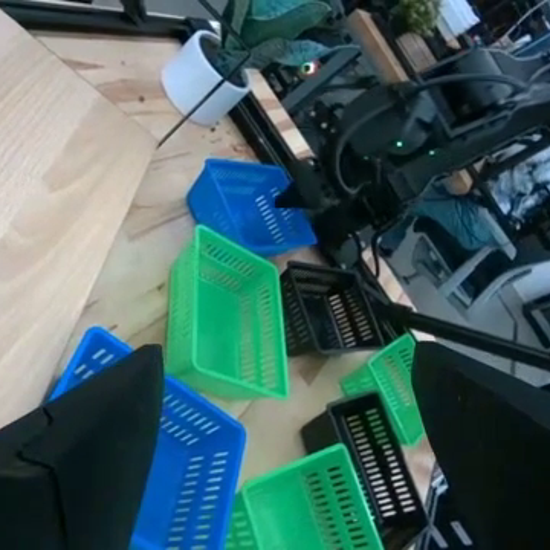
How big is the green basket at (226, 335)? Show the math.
True size ~ 15.6 cm
Edge pixels: (225, 397), (234, 243)
Size in pixels = sqrt((234 - 225)**2 + (397 - 243)**2) = 154 px
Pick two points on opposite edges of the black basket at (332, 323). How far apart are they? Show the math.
True size ~ 11.0 cm
Edge pixels: (328, 268), (335, 351)
Size in pixels = sqrt((335 - 328)**2 + (351 - 268)**2) = 83 px
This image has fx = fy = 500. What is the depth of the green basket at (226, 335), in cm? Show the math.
Distance = focal length * true size / size in pixels = 500 * 15.6 / 154 = 50.6 cm
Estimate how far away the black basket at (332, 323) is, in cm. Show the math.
Distance = focal length * true size / size in pixels = 500 * 11.0 / 83 = 66.3 cm
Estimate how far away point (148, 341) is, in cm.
44.9
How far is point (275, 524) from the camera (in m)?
0.456
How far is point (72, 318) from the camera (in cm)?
35.3
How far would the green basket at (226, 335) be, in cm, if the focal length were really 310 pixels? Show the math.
Distance = focal length * true size / size in pixels = 310 * 15.6 / 154 = 31.4 cm
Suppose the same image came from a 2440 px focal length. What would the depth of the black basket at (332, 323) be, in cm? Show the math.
Distance = focal length * true size / size in pixels = 2440 * 11.0 / 83 = 323.4 cm
